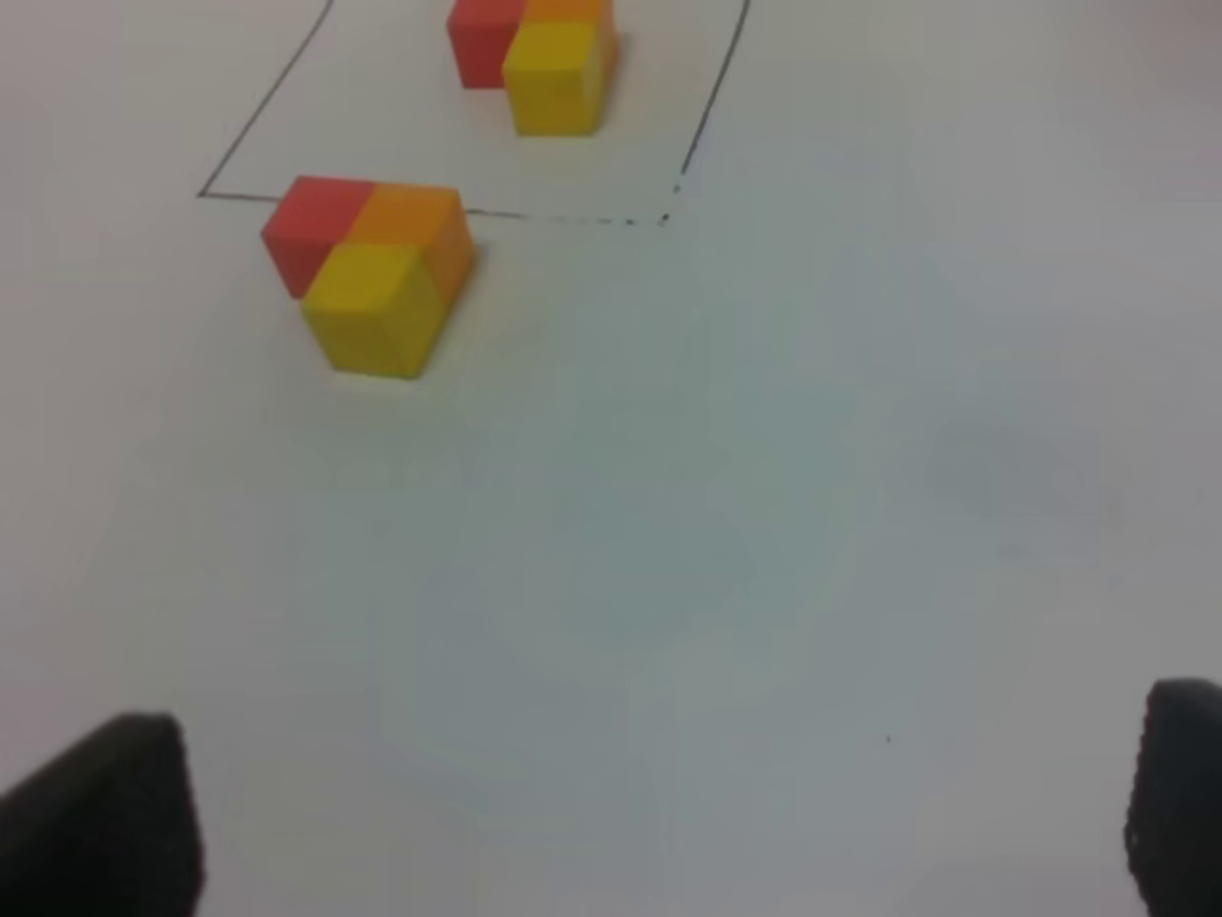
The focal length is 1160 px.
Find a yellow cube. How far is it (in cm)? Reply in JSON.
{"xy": [554, 65], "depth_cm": 56.7}
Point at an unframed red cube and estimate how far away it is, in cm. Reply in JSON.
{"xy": [316, 214], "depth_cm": 51.4}
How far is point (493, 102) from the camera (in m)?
0.626
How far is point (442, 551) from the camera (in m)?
0.446
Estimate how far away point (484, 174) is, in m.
0.588
